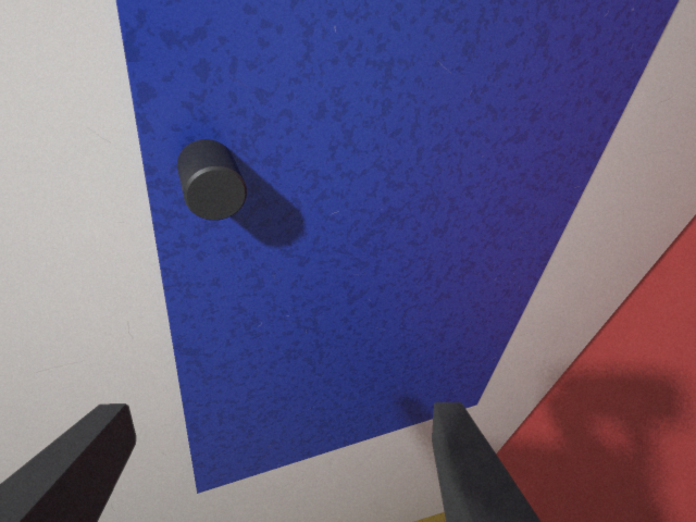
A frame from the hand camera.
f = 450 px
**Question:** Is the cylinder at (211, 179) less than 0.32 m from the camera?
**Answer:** yep

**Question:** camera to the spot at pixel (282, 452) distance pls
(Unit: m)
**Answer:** approximately 0.371 m

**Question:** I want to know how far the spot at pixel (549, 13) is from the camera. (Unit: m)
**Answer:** approximately 0.216 m

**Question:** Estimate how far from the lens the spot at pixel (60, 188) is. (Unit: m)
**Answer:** approximately 0.181 m

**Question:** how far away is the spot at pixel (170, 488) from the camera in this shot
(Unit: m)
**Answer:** approximately 0.343 m

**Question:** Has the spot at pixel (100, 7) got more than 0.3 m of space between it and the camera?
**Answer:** nope

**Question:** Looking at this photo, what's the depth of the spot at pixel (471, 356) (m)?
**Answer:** approximately 0.393 m

